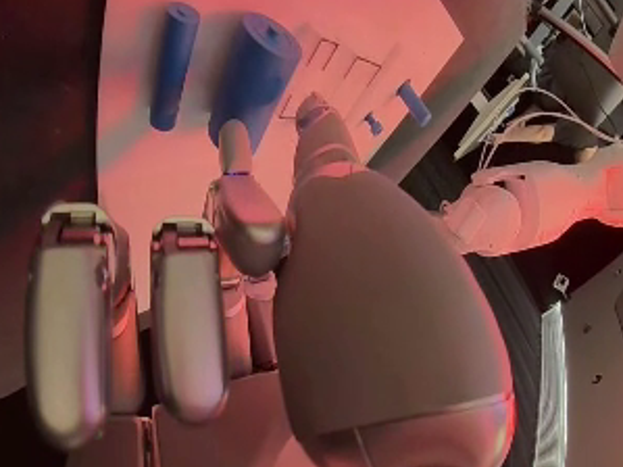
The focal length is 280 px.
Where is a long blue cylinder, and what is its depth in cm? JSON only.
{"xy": [261, 61], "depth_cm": 11.7}
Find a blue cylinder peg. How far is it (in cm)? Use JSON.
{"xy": [415, 103], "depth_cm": 26.7}
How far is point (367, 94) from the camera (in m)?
0.252
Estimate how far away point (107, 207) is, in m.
0.154
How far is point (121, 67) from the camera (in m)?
0.103
